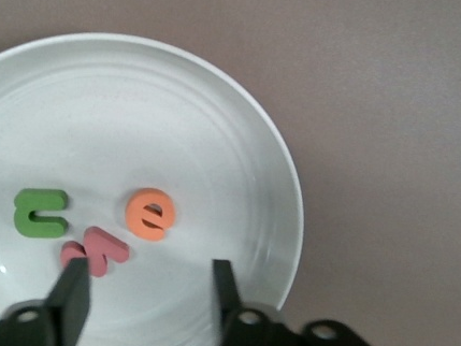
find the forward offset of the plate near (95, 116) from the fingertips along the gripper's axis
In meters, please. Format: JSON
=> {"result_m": 0.047}
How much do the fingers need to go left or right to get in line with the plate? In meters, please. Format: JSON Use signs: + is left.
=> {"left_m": 0.030}
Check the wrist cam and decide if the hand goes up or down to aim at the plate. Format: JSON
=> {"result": "up"}
